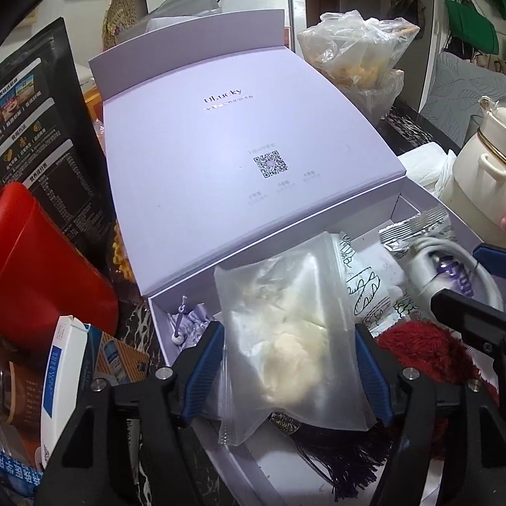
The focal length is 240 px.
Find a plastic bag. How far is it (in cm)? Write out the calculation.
Location: (289, 359)
Opposite edges: (225, 345), (354, 330)
Apparent span = √((354 - 225)² + (345 - 330)²) = 130 px
Actual span ≈ 5.9 cm
Distance = focal length · actual span / apparent span = 240 · 5.9 / 130 = 10.9 cm
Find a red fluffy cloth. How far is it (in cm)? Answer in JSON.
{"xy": [436, 361], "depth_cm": 9.2}
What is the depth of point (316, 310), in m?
0.108
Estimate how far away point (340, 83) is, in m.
0.241
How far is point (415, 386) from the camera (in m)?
0.064
